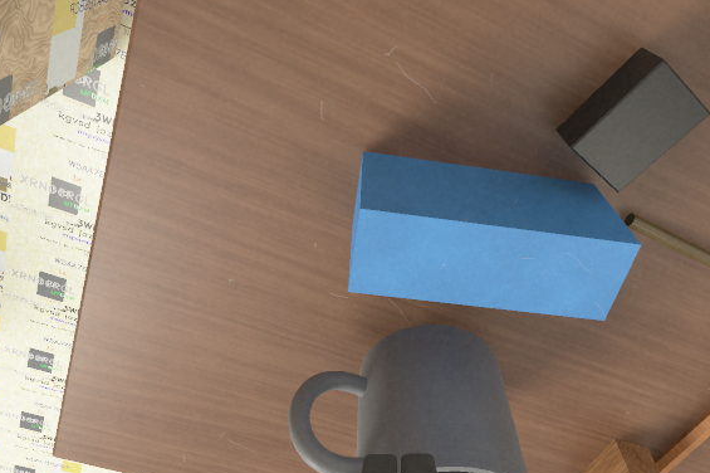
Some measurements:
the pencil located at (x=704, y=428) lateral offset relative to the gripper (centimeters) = right by 18.9
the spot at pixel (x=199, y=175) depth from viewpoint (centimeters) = 23.7
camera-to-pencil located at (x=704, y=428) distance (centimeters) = 32.7
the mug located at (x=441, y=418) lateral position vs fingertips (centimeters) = right by 2.0
